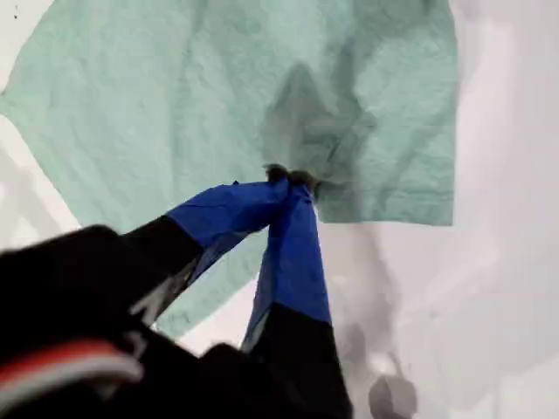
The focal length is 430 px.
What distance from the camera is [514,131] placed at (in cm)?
23.8

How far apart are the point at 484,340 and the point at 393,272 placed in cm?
7.0

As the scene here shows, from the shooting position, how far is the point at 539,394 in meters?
0.279

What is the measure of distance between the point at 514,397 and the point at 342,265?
140mm

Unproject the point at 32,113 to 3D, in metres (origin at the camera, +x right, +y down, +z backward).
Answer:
(-0.212, -0.084, -0.375)

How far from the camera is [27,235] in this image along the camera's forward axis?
1.370 feet

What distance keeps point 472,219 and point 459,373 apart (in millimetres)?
110

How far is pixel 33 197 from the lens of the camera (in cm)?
40.3

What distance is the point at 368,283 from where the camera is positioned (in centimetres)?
31.0

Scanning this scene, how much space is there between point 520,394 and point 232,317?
8.47 inches

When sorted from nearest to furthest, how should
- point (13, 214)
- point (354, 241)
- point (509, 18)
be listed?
point (509, 18) → point (354, 241) → point (13, 214)

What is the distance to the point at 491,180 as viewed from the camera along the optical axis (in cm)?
25.3

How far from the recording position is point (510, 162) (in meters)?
0.246

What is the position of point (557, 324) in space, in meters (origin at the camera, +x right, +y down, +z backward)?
(0.172, 0.070, -0.264)

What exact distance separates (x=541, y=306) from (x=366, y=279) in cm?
10.7

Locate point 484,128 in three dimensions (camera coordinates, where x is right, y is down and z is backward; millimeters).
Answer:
(117, -46, -243)

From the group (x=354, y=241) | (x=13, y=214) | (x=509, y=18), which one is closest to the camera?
(x=509, y=18)

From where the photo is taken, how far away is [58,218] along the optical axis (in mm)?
400

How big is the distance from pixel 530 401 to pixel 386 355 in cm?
9.4

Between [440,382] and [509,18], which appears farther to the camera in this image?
[440,382]

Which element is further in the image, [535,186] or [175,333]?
[175,333]

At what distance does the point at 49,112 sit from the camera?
1.209ft

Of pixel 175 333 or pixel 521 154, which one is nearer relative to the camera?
pixel 521 154
